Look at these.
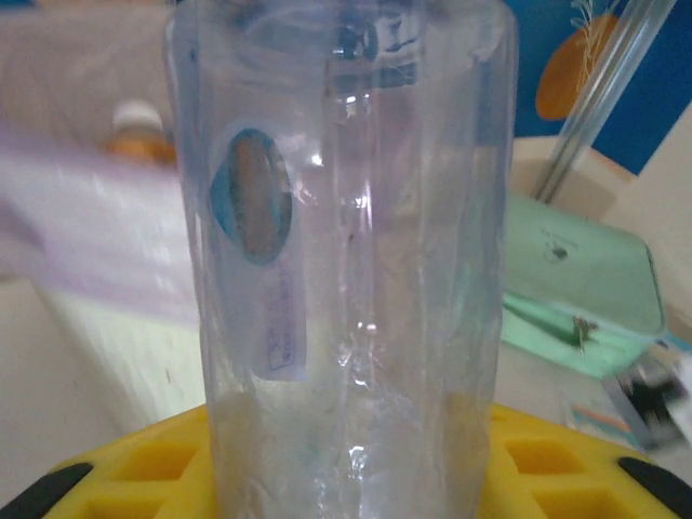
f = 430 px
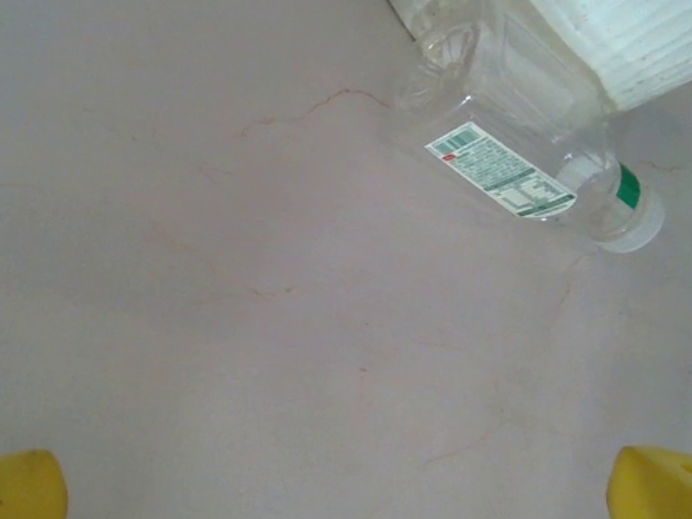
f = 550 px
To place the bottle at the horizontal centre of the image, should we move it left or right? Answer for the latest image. Left
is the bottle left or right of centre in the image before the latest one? Left
